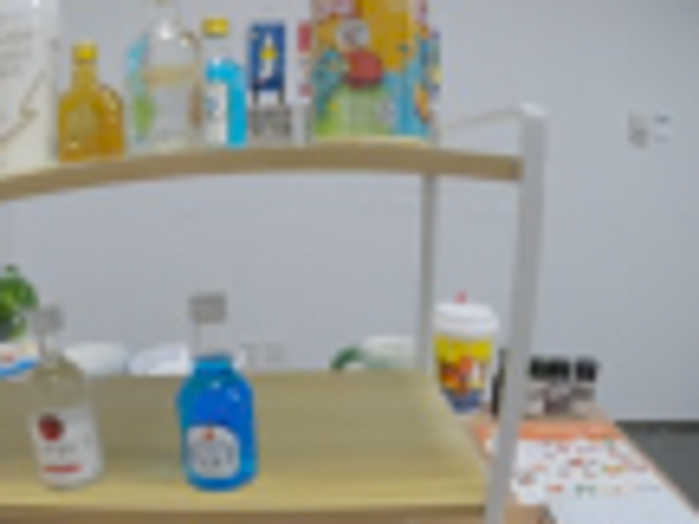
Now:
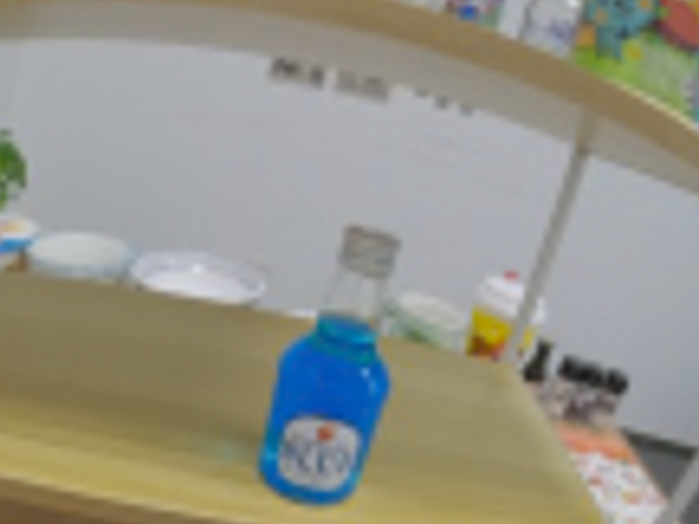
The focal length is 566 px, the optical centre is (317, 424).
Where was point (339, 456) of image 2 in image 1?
[224, 450]
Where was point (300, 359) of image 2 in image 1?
[188, 391]
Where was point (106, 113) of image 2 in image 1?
[102, 230]
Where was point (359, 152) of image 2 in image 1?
[341, 217]
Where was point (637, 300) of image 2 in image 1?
[640, 291]
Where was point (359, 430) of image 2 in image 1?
[232, 429]
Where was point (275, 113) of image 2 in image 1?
[255, 199]
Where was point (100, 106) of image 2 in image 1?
[94, 225]
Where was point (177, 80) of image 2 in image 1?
[159, 187]
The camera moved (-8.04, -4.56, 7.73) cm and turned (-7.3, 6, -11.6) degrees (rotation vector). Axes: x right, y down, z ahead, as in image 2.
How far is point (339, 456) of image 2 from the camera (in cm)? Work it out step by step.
Same point in image 1: (224, 450)
Lens distortion: small
With the camera's turn undone = (224, 450) rotated by (7.3, -6, 11.6) degrees = (166, 352)
Shift in x = 166 - 339 = -173 px
Pixels from centre = 166 - 317 = -151 px
Depth = (focal length × move right - pixels from centre × move ahead) / shift = (566 × (-8.04) - (-151) × 7.73) / (-173) = (-4550.64 - (-1167.23)) / (-173) = -3383.41 / (-173) = 19.6 cm
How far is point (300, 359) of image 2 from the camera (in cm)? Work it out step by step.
Same point in image 1: (188, 391)
Lens distortion: small
With the camera's turn undone = (188, 391) rotated by (7.3, -6, 11.6) degrees = (138, 283)
Shift in x = 138 - 300 = -162 px
Pixels from centre = 138 - 317 = -179 px
Depth = (focal length × move right - pixels from centre × move ahead) / shift = (566 × (-8.04) - (-179) × 7.73) / (-162) = (-4550.64 - (-1383.67)) / (-162) = -3166.97 / (-162) = 19.5 cm
